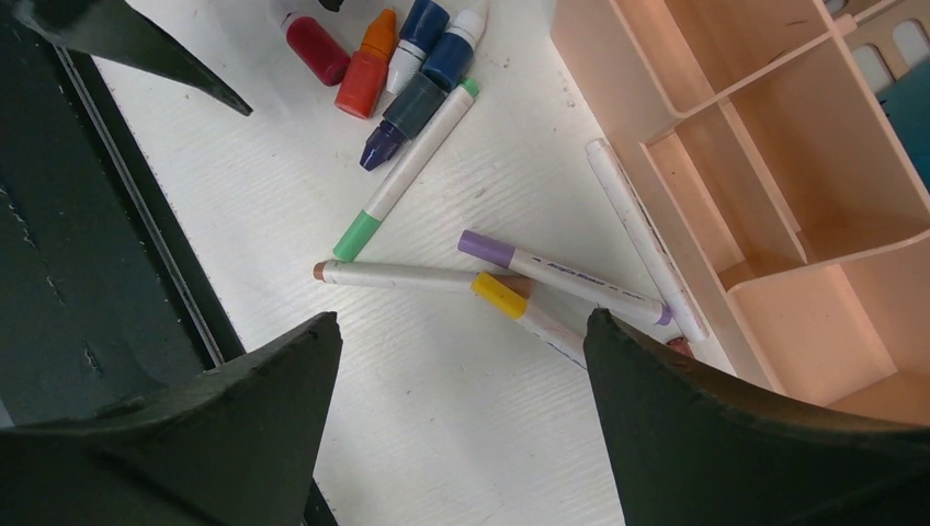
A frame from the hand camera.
Reading the photo row by row from the top, which of the green cap near (366, 225) or the red bottle near (312, 43) would you reach first?
Answer: the red bottle
In the camera view, which side of the green cap near (366, 225), left or right, faces toward the gripper?
Answer: right
Stitching this image onto the right end of a panorama, would the red bottle near (312, 43) sit nearer the stitch line than the far edge?
Answer: yes
Compared with the red bottle near (312, 43), does the green cap near (366, 225) have more room between it and the photo's bottom edge?
Answer: no
